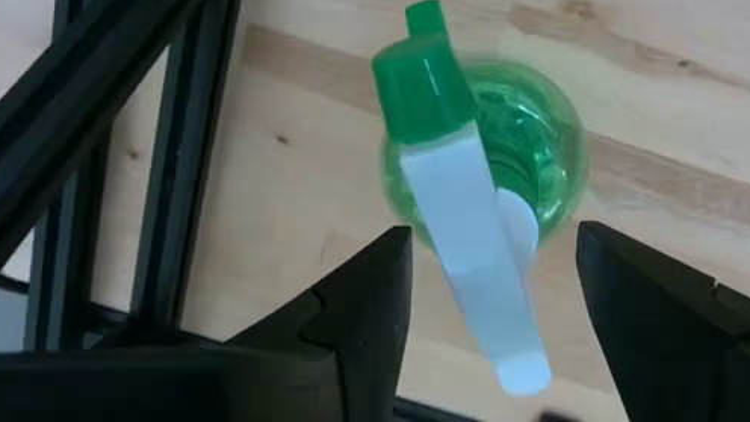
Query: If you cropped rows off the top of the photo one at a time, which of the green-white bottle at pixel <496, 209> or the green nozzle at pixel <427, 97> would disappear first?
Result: The green nozzle
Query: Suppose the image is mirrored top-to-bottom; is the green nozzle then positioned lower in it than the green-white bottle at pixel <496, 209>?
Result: Yes
